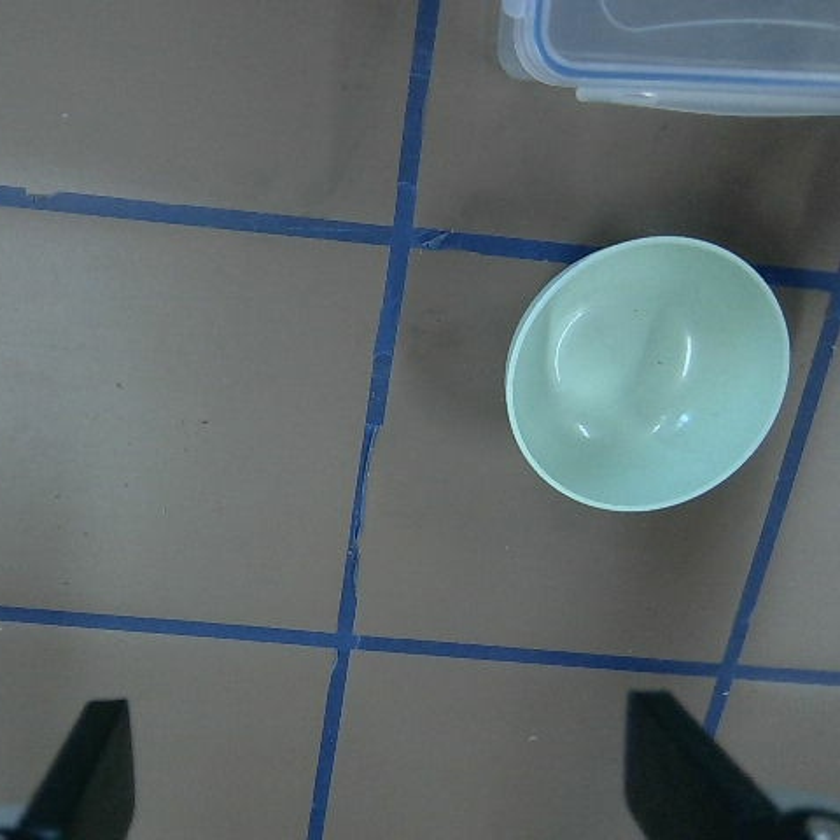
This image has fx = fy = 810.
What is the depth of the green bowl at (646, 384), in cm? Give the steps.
True span ≈ 13.3 cm
Edge pixels: (647, 238), (647, 510)
Span in pixels = 510 − 238 = 272 px
Depth = focal length × true span ÷ span in pixels = 810 × 13.3 ÷ 272 = 39.6 cm
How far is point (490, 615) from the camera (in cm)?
48.9
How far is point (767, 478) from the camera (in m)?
0.465
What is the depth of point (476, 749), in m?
0.518
